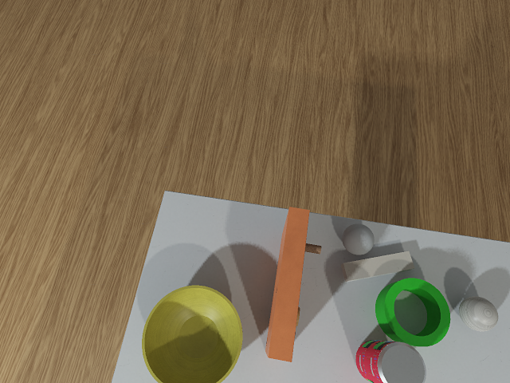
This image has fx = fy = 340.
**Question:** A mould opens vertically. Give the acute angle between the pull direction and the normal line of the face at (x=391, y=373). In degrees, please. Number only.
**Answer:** 0

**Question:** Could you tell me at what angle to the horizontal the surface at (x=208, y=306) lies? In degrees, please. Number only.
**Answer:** 38

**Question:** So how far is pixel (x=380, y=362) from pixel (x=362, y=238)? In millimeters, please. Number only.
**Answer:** 201

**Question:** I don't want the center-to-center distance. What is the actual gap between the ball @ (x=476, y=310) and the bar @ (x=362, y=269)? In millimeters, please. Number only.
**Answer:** 91

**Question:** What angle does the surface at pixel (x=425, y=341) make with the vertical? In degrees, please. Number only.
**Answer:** 90

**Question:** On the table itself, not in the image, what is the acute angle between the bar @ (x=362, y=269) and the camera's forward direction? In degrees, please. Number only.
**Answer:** 80

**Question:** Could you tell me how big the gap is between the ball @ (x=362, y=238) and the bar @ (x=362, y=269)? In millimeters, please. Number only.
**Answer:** 9

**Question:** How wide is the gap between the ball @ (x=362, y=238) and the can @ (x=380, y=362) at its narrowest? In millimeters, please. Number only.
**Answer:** 142

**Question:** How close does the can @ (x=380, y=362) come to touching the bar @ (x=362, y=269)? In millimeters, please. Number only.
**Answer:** 101

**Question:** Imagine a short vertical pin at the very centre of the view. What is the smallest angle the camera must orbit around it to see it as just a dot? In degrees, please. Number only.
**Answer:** 22

